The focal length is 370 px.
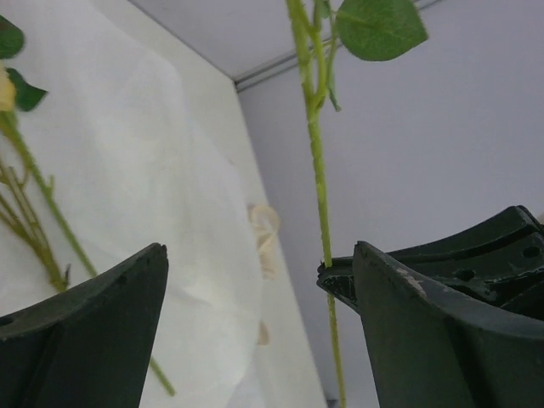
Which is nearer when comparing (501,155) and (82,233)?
(82,233)

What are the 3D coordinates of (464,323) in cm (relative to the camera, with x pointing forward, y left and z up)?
(7.0, -3.6, -2.3)

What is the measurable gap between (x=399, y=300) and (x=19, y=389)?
84 mm

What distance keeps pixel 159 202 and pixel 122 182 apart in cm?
5.0

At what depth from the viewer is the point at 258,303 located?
0.51 metres

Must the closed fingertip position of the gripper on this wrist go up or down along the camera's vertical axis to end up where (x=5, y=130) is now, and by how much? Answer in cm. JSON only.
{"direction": "up", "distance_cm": 7.1}

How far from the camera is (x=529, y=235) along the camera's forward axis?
0.20m

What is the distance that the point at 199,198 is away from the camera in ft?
1.54

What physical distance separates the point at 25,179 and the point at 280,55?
636 mm

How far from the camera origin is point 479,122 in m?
0.69

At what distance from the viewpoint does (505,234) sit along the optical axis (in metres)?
0.20

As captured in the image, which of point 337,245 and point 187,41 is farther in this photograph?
point 337,245

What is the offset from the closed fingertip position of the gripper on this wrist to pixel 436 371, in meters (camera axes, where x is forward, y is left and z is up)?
(-0.072, -0.040, -0.016)

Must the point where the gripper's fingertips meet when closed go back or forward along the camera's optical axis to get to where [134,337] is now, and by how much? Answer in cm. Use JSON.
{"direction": "back", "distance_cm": 4.1}

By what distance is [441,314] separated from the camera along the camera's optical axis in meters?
0.08

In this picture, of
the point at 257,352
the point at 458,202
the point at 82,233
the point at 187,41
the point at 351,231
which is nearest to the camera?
the point at 82,233

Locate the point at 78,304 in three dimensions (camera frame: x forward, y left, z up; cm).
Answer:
(8.3, 4.5, -2.3)

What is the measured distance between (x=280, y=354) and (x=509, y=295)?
1.384ft

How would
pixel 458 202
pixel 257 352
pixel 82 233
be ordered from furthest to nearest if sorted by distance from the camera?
1. pixel 458 202
2. pixel 257 352
3. pixel 82 233

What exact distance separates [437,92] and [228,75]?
0.43 m

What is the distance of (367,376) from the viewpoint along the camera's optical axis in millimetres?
758

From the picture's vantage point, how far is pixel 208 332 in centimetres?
40.8

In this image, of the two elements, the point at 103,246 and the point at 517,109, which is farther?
the point at 517,109

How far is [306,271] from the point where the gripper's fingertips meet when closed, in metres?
0.66

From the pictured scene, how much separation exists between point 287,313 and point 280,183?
294 millimetres

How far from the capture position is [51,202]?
27.5 cm

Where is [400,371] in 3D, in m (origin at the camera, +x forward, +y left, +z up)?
(0.098, -0.034, -0.045)
